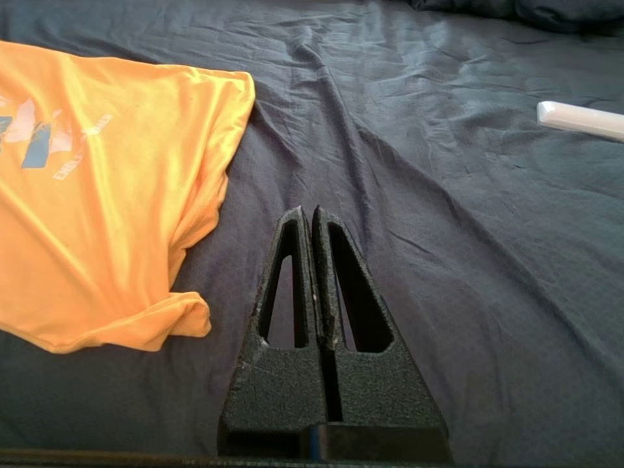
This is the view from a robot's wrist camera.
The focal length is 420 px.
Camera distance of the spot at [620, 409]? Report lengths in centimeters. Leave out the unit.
29.1
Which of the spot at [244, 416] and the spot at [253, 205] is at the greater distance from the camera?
spot at [253, 205]
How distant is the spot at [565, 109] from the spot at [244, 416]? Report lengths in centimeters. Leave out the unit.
62.4
